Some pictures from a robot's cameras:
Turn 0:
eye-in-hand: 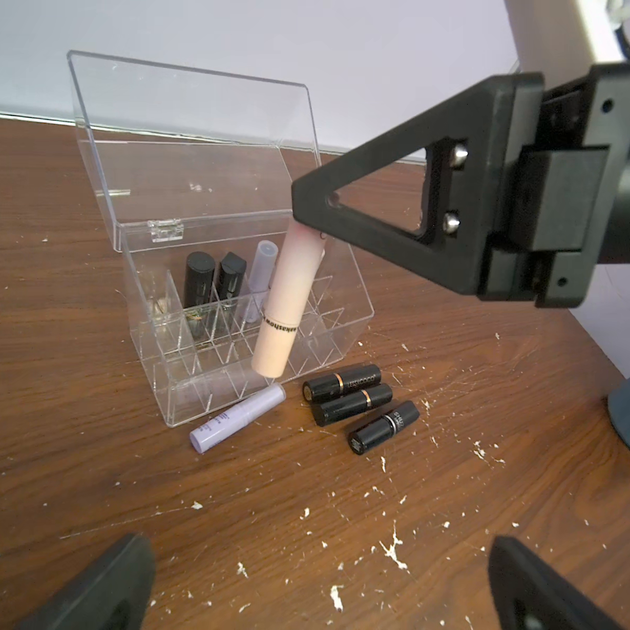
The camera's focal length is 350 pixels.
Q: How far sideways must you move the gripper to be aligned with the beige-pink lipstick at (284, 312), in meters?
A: Left by 0.015m.
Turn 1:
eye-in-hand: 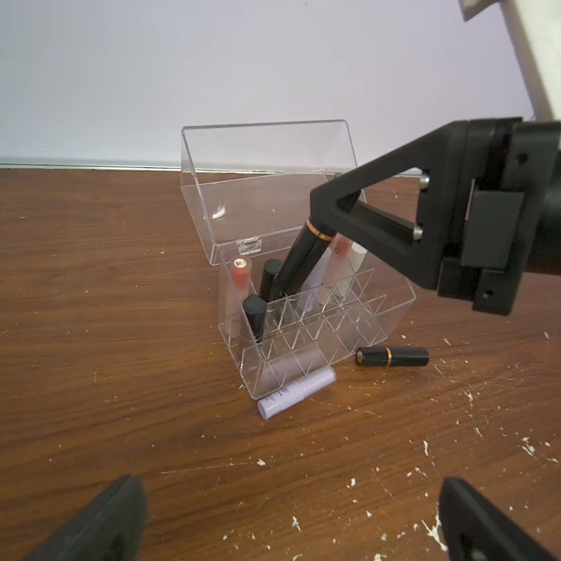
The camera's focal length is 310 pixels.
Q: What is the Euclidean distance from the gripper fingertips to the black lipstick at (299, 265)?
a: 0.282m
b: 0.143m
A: b
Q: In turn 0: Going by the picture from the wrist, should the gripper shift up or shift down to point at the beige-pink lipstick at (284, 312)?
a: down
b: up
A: b
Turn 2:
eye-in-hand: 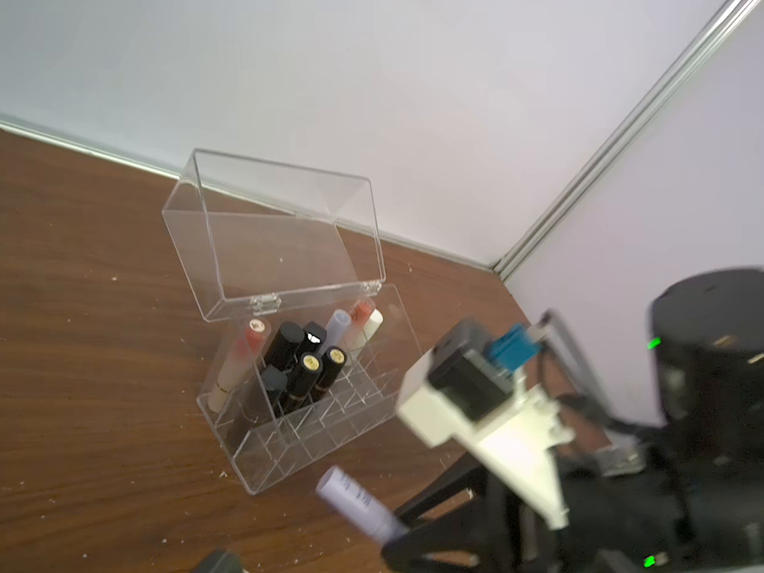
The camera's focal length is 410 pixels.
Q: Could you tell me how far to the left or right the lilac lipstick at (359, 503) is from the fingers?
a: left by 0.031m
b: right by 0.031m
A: a
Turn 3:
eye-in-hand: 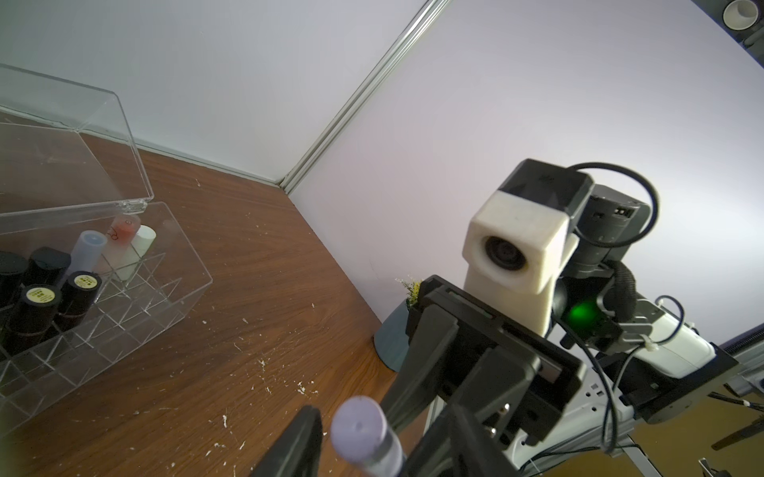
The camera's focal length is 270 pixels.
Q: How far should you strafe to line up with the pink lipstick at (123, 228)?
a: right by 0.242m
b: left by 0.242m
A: b
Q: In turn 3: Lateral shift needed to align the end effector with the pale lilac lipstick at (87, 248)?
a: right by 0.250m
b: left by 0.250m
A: b
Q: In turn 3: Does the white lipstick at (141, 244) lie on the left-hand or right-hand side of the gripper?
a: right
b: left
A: b
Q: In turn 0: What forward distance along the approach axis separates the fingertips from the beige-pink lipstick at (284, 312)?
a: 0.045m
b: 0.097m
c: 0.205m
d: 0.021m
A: b
